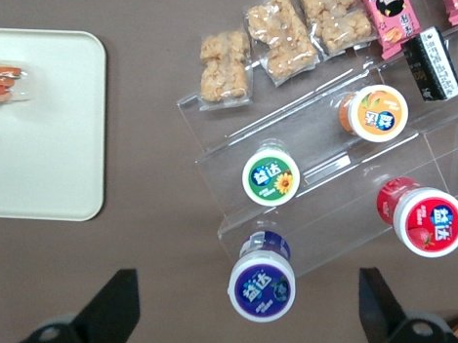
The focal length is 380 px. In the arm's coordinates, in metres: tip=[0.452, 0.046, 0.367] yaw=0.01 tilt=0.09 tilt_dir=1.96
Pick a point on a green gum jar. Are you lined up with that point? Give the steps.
Green gum jar: pixel (271, 176)
Spot straight below the gripper: (274, 188)
Offset right in the image ≈ -0.002 m
Offset up in the image ≈ 0.011 m
Image right, in the arm's axes = (cos(yaw), sin(yaw)) = (cos(0.01), sin(0.01)) = (1.000, 0.010)
Image up, in the arm's axes = (-sin(yaw), cos(yaw)) = (-0.010, 1.000)
Move = offset right × image right + offset up × image up = -0.002 × (1.000, 0.010) + 0.011 × (-0.010, 1.000) = (-0.002, 0.011) m
Goal = tip + move = (0.452, 0.046) + (-0.002, 0.011) = (0.450, 0.057) m
Length of the move = √((-0.002)² + 0.011²) = 0.011 m
Lined up (within 0.02 m)? 0.011 < 0.02, so yes
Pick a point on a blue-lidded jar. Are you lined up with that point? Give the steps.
Blue-lidded jar: pixel (263, 283)
Spot straight below the gripper: (274, 188)
Offset right in the image ≈ -0.008 m
Offset up in the image ≈ -0.066 m
Image right, in the arm's axes = (cos(yaw), sin(yaw)) = (cos(0.01), sin(0.01)) = (1.000, 0.010)
Image up, in the arm's axes = (-sin(yaw), cos(yaw)) = (-0.010, 1.000)
Move = offset right × image right + offset up × image up = -0.008 × (1.000, 0.010) + (-0.066) × (-0.010, 1.000) = (-0.007, -0.066) m
Goal = tip + move = (0.452, 0.046) + (-0.007, -0.066) = (0.445, -0.020) m
Length of the move = √((-0.007)² + (-0.066)²) = 0.066 m
Lined up (within 0.02 m)? 0.066 ≥ 0.02, so no
